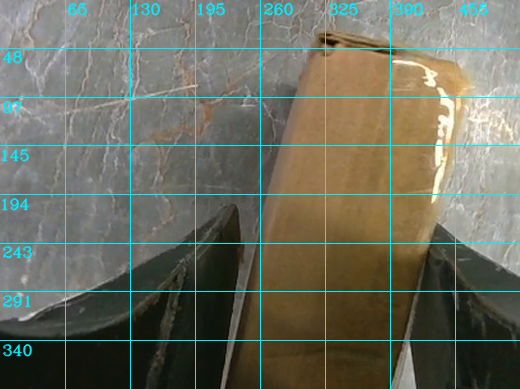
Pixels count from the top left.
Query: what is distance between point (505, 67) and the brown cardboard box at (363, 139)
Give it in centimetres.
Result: Around 16.8 centimetres
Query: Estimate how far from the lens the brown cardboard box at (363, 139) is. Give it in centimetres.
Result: Around 10.0 centimetres
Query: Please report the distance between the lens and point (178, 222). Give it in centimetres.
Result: Around 24.0 centimetres
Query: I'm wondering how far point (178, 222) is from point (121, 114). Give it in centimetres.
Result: Around 5.6 centimetres
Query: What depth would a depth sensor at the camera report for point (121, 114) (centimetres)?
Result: Around 23.3 centimetres
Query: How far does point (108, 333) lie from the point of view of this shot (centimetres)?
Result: Around 6.5 centimetres
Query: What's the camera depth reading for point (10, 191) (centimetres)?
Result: Around 23.9 centimetres
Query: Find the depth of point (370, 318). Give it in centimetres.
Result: Around 10.3 centimetres
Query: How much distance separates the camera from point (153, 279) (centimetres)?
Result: Around 9.5 centimetres
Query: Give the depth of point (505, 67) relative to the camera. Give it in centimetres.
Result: Around 22.7 centimetres
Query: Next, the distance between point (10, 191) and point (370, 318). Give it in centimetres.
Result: Around 19.2 centimetres
